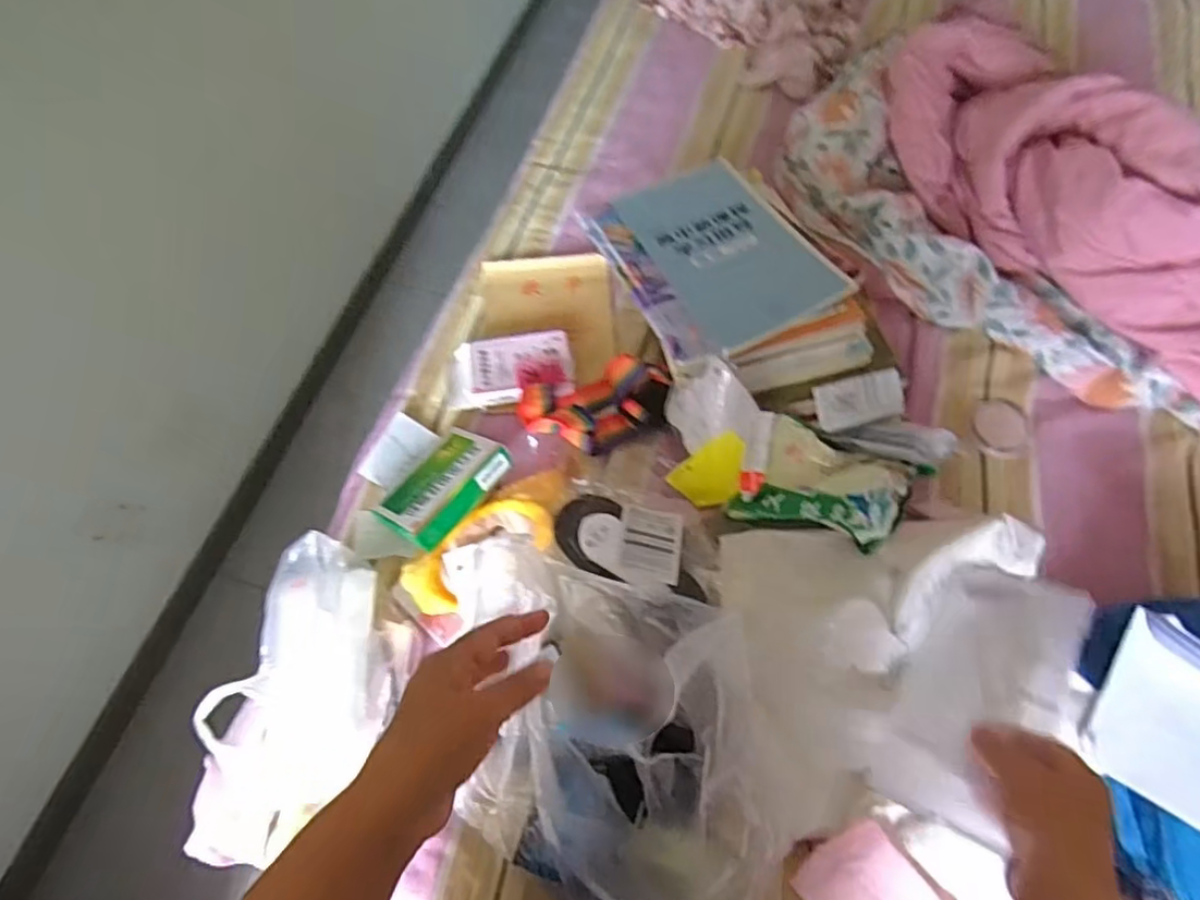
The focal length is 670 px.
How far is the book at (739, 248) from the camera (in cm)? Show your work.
Edges: (669, 180), (774, 335)
Real size: about 23.3 cm
Apparent size = sqrt((774 - 669)^2 + (335 - 180)^2) = 187 px
Depth = focal length * real size / apparent size = 670 * 23.3 / 187 = 83.5 cm
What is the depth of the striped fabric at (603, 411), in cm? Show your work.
Edges: (524, 427), (671, 380)
Real size: about 20.2 cm
Apparent size = sqrt((671 - 524)^2 + (427 - 380)^2) = 154 px
Depth = focal length * real size / apparent size = 670 * 20.2 / 154 = 87.9 cm
